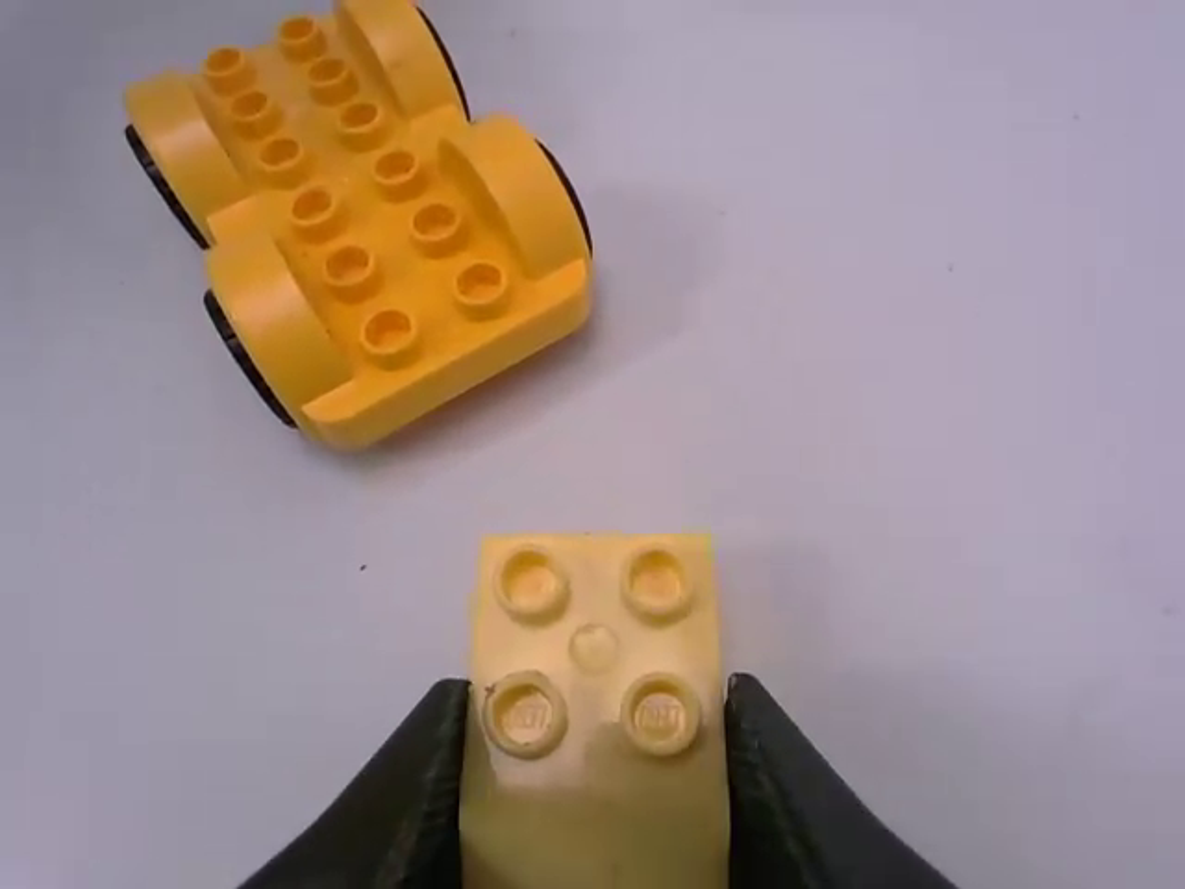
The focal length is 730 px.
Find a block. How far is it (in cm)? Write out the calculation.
Location: (595, 786)
Edge pixels: (471, 712), (721, 712)
Size in the image = 721 - 471 = 250 px
Actual size: about 3.0 cm
Depth = focal length * actual size / size in the image = 730 * 3.0 / 250 = 8.8 cm
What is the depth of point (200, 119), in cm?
12.9
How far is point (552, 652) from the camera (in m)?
0.09
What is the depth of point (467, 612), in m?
0.12
